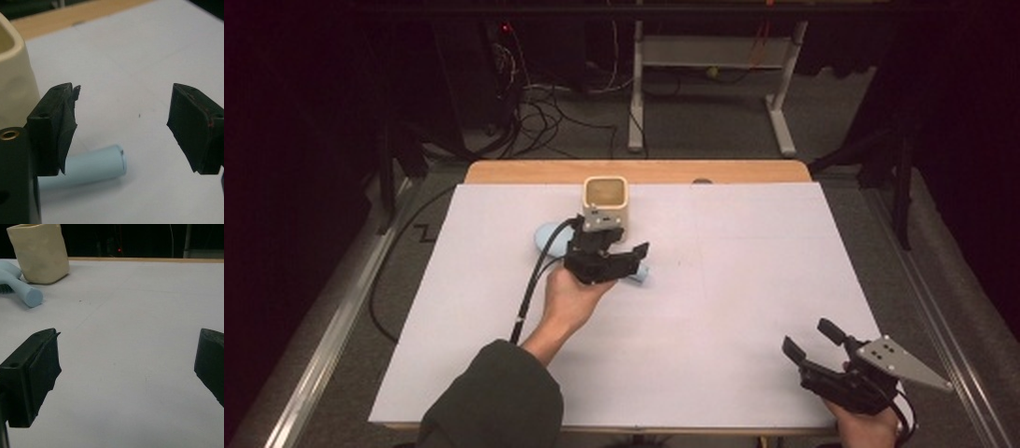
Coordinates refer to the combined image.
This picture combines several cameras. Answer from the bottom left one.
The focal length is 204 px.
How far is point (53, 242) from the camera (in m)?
0.382
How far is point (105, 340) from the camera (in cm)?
23.7
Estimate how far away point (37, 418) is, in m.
0.162
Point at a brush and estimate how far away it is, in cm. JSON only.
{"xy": [6, 282], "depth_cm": 37.5}
